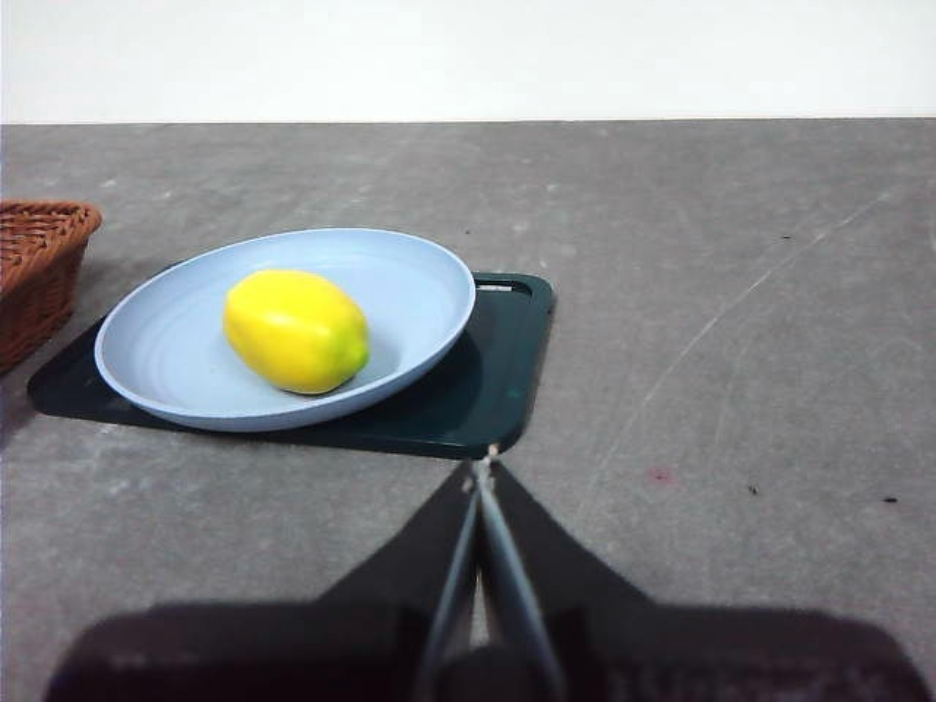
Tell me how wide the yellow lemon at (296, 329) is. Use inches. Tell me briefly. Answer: The yellow lemon at (296, 329) is approximately 2.9 inches in width.
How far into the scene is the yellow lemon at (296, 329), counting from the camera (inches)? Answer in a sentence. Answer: The distance between the camera and the yellow lemon at (296, 329) comes out to 12.1 inches.
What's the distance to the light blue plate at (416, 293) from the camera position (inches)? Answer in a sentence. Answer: The camera is separated from the light blue plate at (416, 293) by 15.6 inches.
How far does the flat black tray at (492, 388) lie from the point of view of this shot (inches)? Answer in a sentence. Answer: The distance from the camera to the flat black tray at (492, 388) is 13.1 inches.
